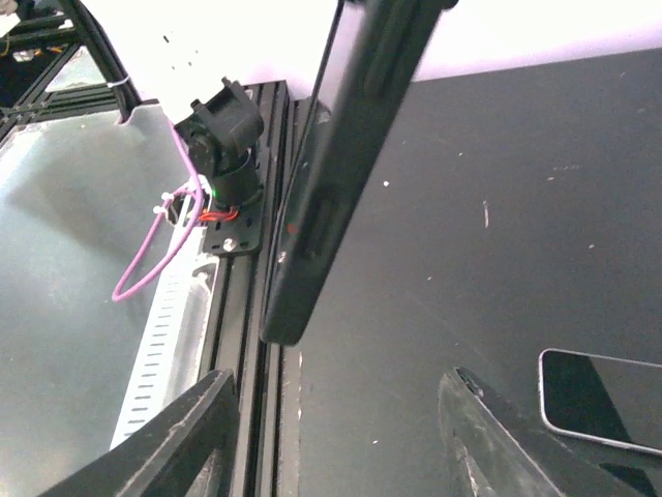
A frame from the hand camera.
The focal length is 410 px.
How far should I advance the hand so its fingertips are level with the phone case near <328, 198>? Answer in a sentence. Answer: The forward offset of the phone case near <328, 198> from the gripper's fingertips along the tool axis is 1.1 cm.
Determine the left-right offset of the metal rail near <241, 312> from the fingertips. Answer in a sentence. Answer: The lateral shift required before the jaws line up with the metal rail near <241, 312> is 9.9 cm to the left.
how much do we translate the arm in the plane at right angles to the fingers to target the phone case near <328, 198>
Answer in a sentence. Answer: Aiming the tool tip at the phone case near <328, 198> without moving forward requires 0.3 cm to the left and 4.4 cm up.
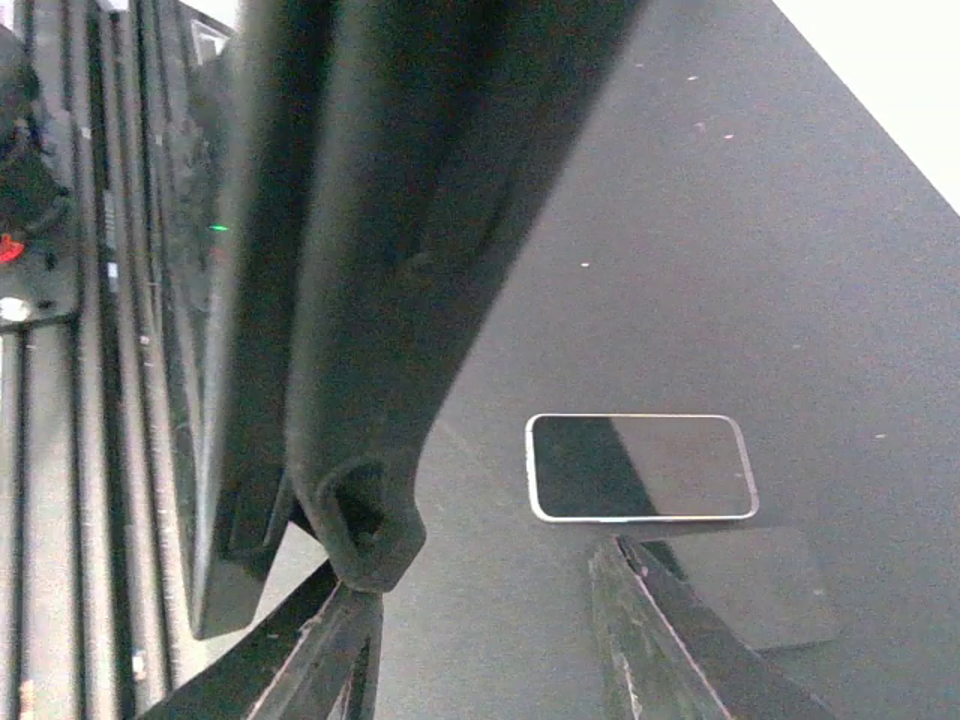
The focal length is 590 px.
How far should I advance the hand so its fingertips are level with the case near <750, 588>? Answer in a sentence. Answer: The forward offset of the case near <750, 588> from the gripper's fingertips along the tool axis is 19.0 cm.
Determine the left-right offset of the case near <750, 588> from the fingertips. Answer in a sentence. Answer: The lateral shift required before the jaws line up with the case near <750, 588> is 16.2 cm to the right.
